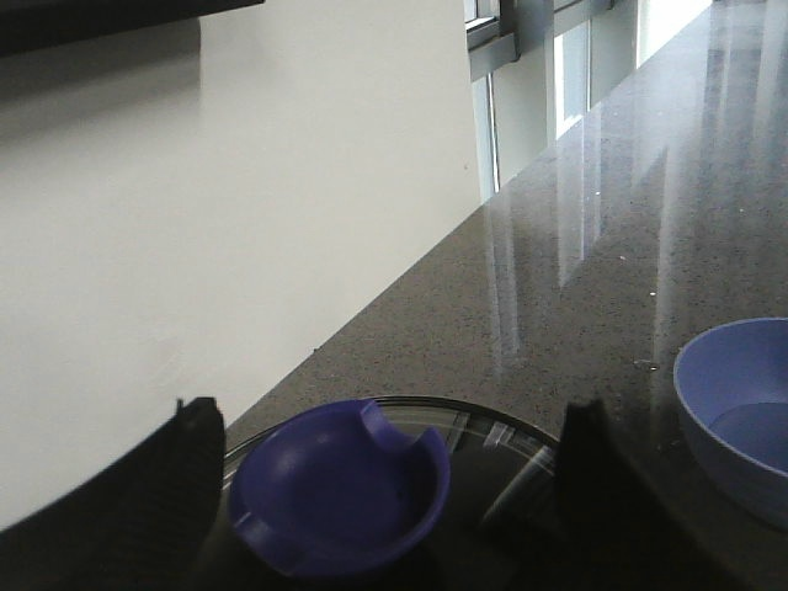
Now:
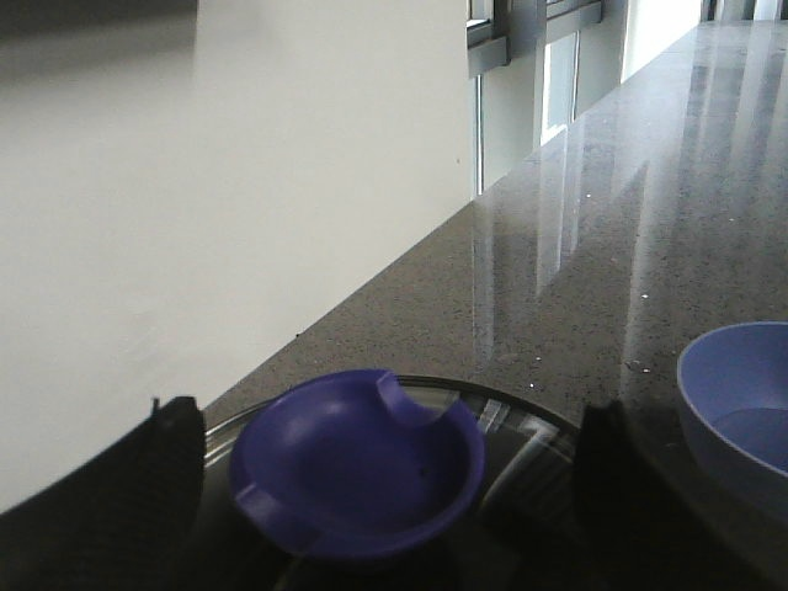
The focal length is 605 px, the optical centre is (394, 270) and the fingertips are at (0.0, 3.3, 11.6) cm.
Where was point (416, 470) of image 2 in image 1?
[395, 493]
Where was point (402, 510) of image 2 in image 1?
[379, 529]
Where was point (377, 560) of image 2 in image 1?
[358, 573]
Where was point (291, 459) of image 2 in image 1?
[283, 488]
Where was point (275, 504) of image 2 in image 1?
[268, 530]
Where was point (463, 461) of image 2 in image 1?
[432, 482]
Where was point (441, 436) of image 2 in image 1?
[415, 460]
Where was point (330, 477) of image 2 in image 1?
[318, 502]
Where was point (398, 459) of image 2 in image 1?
[379, 483]
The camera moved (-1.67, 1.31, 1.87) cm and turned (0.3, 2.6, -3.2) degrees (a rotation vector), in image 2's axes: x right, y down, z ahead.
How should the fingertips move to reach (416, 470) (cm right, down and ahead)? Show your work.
Same point in image 1: (395, 493)
Lens distortion: small
Without the rotation = (395, 493) rotated by (-0.3, -2.6, 3.2) degrees = (355, 496)
Disparity in x = 355 - 416 = -61 px
Pixels from centre = 355 - 394 = -39 px
Depth = (focal length × move right - pixels from centre × move ahead) / disparity = (605 × (-1.67) - (-39) × 1.87) / (-61) = (-1010.35 - (-72.93)) / (-61) = -937.42 / (-61) = 15.4 cm
Right of the camera = (x - centre x) × depth / focal length = (416 - 394) × 15.4 / 605 = 0.6 cm
Down from the camera = (y - centre y) × depth / focal length = (470 - 270) × 15.4 / 605 = 5.1 cm
From the fingertips = (right, down, depth) - fingertips = (0.6, 5.1, 15.4) - (0.0, 3.3, 11.6) = (0.6, 1.8, 3.8) cm
Is that point where the fingertips would close? no
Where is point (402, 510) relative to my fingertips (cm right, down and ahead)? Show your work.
Same point in image 1: (379, 529)
Lens distortion: small
Without the rotation = (379, 529) rotated by (-0.3, -2.6, 3.2) degrees = (337, 531)
Disparity in x = 337 - 402 = -65 px
Pixels from centre = 337 - 394 = -57 px
Depth = (focal length × move right - pixels from centre × move ahead) / disparity = (605 × (-1.67) - (-57) × 1.87) / (-65) = (-1010.35 - (-106.59)) / (-65) = -903.76 / (-65) = 13.9 cm
Right of the camera = (x - centre x) × depth / focal length = (402 - 394) × 13.9 / 605 = 0.2 cm
Down from the camera = (y - centre y) × depth / focal length = (510 - 270) × 13.9 / 605 = 5.5 cm
From the fingertips = (right, down, depth) - fingertips = (0.2, 5.5, 13.9) - (0.0, 3.3, 11.6) = (0.2, 2.2, 2.3) cm
Is that point where the fingertips would close? no
